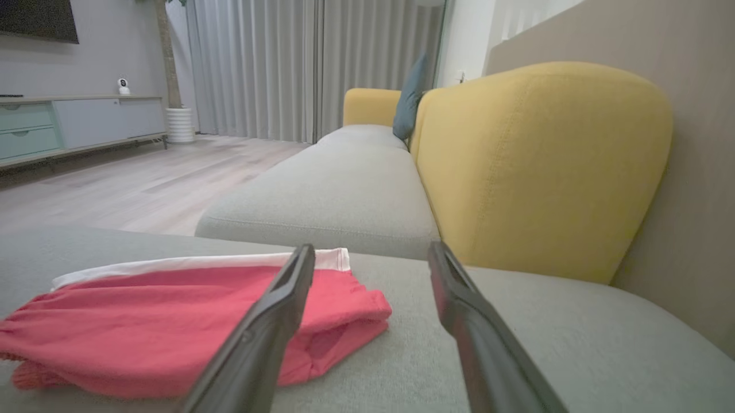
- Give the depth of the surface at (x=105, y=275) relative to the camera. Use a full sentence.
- Measured from the camera, the surface at (x=105, y=275) is 0.24 metres away.
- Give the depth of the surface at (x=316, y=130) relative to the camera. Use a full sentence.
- Measured from the camera, the surface at (x=316, y=130) is 3.57 metres away.
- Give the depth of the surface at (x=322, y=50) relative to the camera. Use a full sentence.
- Measured from the camera, the surface at (x=322, y=50) is 3.23 metres away.
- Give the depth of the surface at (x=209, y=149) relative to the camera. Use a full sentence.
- Measured from the camera, the surface at (x=209, y=149) is 2.89 metres away.
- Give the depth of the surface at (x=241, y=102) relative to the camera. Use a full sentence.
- Measured from the camera, the surface at (x=241, y=102) is 3.52 metres away.
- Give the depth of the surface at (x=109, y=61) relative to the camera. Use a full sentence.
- Measured from the camera, the surface at (x=109, y=61) is 2.37 metres away.
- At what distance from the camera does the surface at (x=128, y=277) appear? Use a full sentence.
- In camera coordinates, the surface at (x=128, y=277) has a depth of 0.25 metres.
